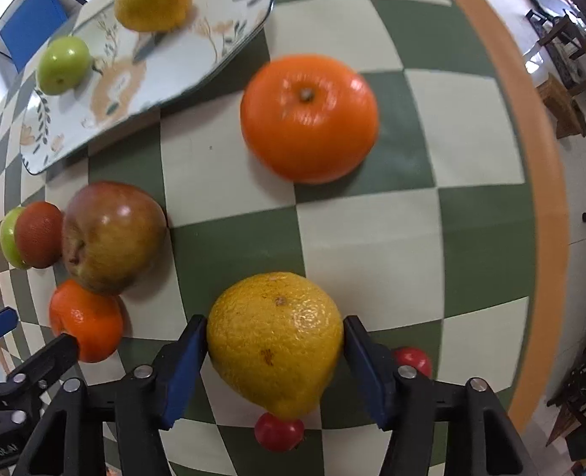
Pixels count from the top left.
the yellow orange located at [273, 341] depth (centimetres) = 9
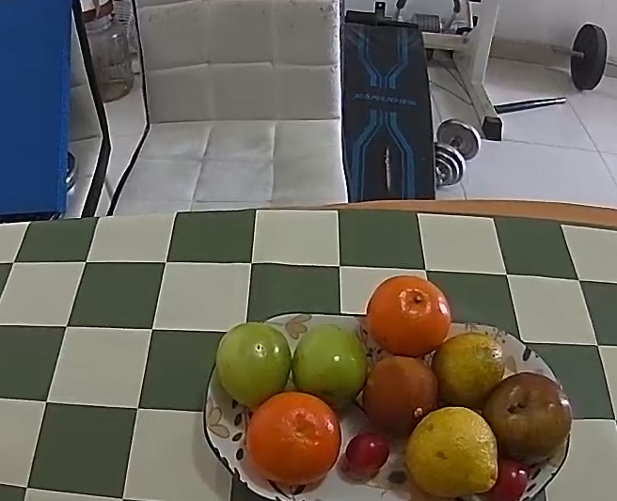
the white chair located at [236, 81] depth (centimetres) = 111
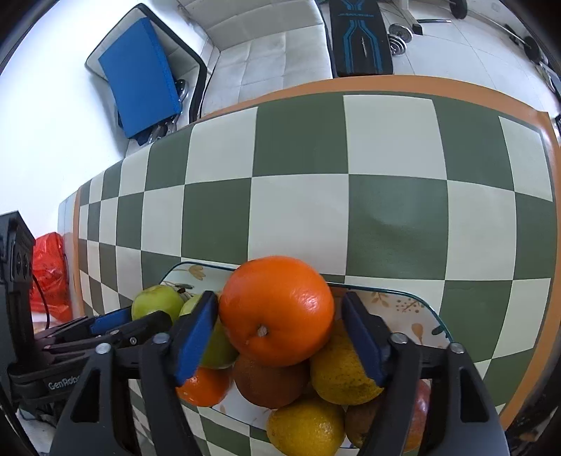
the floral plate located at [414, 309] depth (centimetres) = 11
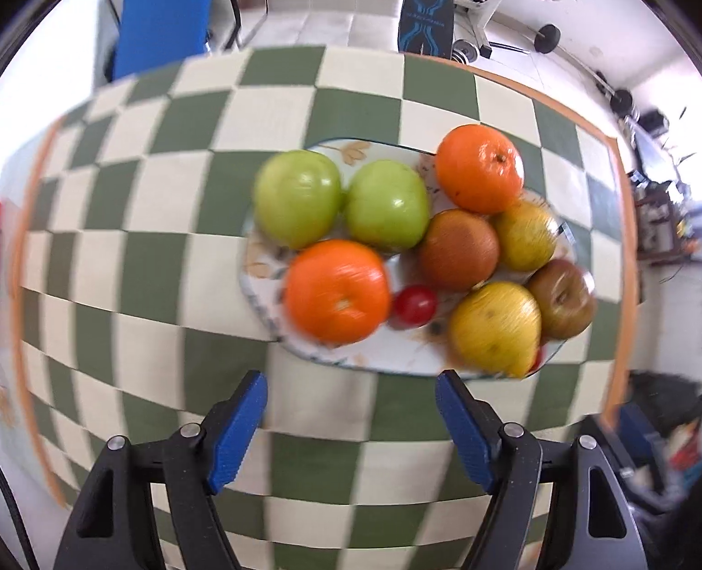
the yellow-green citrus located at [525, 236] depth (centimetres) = 16
